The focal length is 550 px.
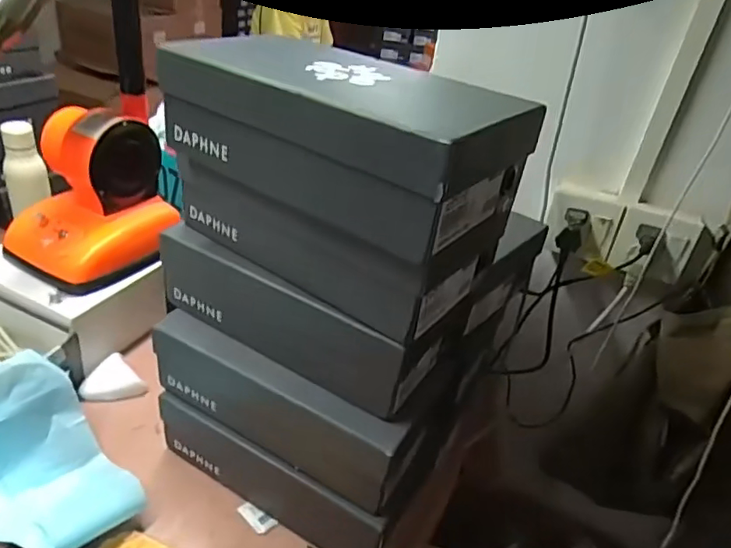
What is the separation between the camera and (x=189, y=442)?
0.653 metres

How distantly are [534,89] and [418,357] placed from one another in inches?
14.54

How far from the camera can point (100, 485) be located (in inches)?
23.47

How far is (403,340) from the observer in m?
0.469

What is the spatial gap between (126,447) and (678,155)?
774 mm

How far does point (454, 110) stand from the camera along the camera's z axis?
40.2cm

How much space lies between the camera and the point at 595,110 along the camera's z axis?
69.4cm

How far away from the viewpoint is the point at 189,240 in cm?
57.1

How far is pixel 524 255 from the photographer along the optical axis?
686 mm

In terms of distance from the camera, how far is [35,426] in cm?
61.9

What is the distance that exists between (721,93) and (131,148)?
0.740 metres

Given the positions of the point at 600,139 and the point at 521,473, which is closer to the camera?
the point at 600,139

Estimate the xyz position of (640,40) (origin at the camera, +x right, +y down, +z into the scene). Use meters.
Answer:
(0.308, -0.263, 0.643)

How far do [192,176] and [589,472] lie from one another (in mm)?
747

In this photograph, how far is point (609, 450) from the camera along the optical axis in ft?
2.831

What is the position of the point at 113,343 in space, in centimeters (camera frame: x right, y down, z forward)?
(-37.6, 10.4, 80.0)

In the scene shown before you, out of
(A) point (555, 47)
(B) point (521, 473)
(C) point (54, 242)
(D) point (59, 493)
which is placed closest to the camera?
(D) point (59, 493)

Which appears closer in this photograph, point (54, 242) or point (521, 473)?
point (54, 242)

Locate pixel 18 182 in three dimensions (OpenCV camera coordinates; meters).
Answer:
(-0.606, -0.160, 0.927)

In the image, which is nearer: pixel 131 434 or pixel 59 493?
pixel 59 493

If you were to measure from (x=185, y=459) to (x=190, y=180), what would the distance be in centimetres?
34.2

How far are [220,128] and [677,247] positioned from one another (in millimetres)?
568

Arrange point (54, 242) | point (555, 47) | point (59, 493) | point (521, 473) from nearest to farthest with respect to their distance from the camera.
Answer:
point (59, 493) < point (555, 47) < point (54, 242) < point (521, 473)
